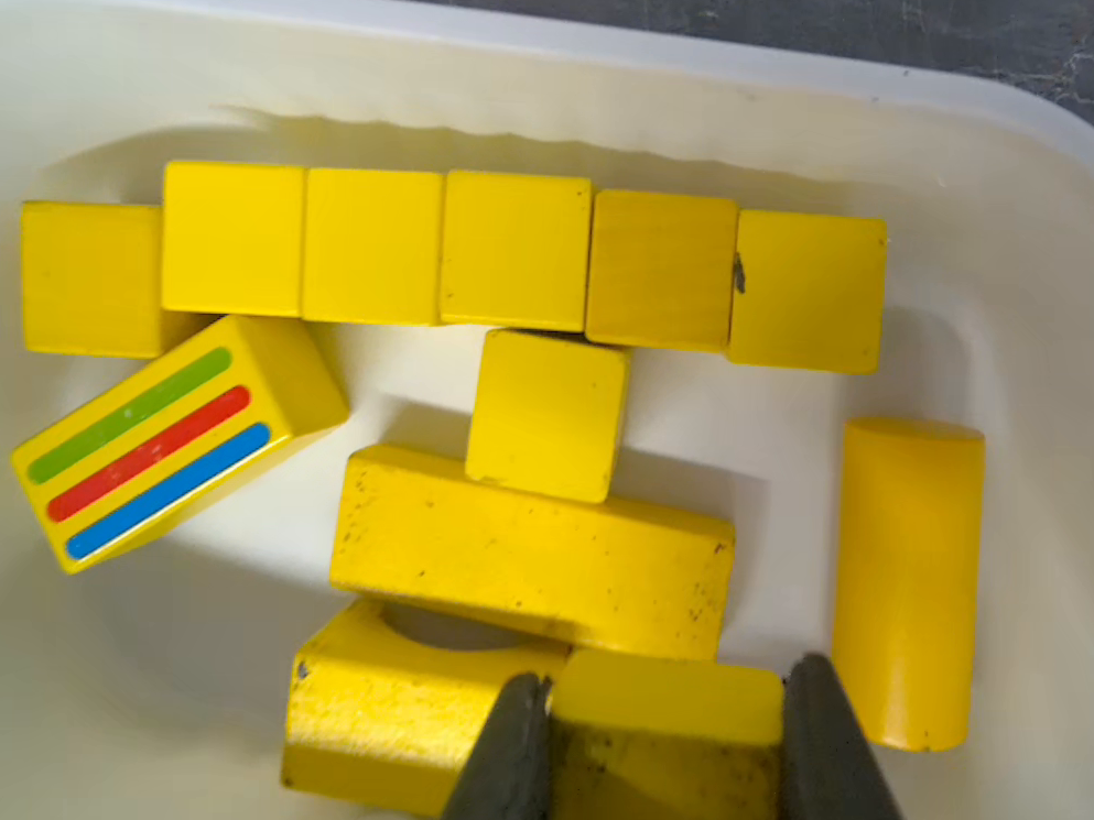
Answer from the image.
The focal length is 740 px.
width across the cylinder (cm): 2.9
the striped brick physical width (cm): 3.0
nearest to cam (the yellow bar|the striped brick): yellow bar
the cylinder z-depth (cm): 15.6
